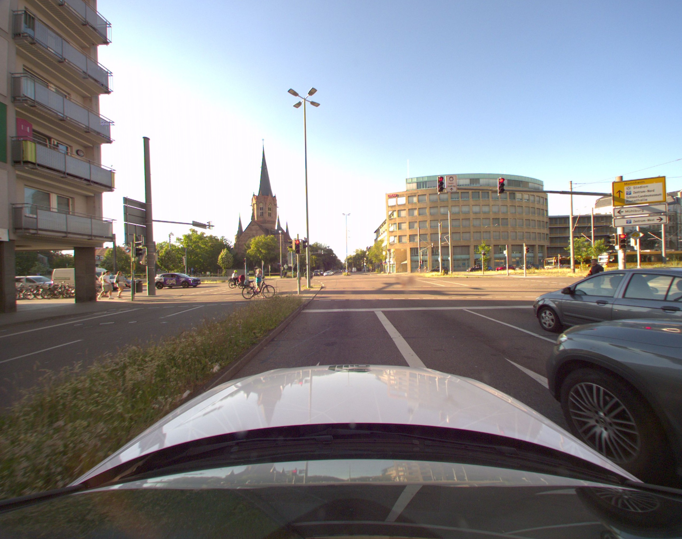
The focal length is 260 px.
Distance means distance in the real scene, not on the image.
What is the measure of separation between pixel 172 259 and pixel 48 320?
197 feet

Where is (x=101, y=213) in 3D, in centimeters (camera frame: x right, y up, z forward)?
(-1439, 318, 1501)

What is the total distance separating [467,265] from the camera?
67.7m

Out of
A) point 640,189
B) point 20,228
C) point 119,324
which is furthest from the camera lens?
point 640,189

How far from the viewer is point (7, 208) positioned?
1079 cm

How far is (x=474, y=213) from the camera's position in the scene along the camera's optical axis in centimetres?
6704

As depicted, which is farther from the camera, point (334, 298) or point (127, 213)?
point (127, 213)

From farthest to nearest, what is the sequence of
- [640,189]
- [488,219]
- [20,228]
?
[488,219]
[640,189]
[20,228]

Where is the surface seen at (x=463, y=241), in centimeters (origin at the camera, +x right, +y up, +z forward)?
(3087, 683, 6705)

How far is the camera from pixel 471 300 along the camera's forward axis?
11.0m

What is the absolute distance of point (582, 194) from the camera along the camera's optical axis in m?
14.1

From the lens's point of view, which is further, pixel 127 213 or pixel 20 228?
pixel 127 213

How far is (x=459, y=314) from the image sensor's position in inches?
316

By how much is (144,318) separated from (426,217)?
221 ft

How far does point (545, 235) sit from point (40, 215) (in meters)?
96.4

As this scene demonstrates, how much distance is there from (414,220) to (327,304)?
63.1 m

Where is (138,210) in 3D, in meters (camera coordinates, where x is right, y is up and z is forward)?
(-15.22, 4.17, 18.78)

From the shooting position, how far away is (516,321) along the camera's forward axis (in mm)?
7014

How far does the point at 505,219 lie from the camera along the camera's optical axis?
224 feet

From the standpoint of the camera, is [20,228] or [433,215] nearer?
[20,228]

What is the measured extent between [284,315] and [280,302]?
2.01m

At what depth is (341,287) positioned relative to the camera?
18719mm

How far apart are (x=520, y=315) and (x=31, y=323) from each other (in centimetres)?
1679
